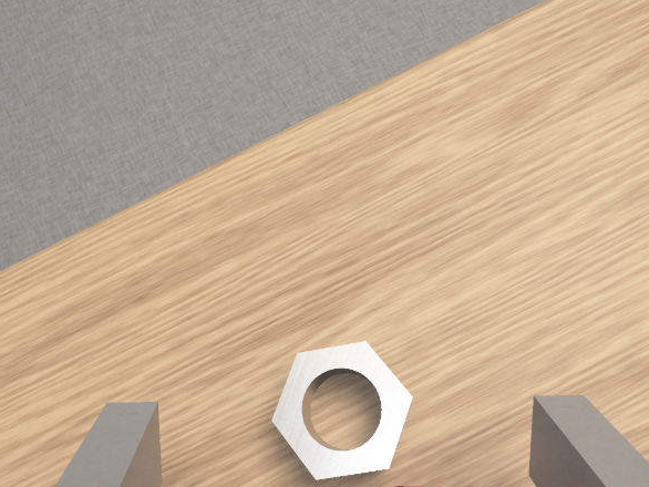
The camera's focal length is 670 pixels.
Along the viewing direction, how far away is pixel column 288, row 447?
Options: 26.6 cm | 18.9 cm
18.9 cm

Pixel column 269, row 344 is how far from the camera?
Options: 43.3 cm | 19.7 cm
19.7 cm

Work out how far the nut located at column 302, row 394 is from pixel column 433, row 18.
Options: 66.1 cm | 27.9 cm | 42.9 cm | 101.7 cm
101.7 cm

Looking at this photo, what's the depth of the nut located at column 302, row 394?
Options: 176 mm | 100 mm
176 mm

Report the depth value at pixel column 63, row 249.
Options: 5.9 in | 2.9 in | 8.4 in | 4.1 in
8.4 in

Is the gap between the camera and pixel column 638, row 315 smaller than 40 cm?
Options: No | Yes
Yes

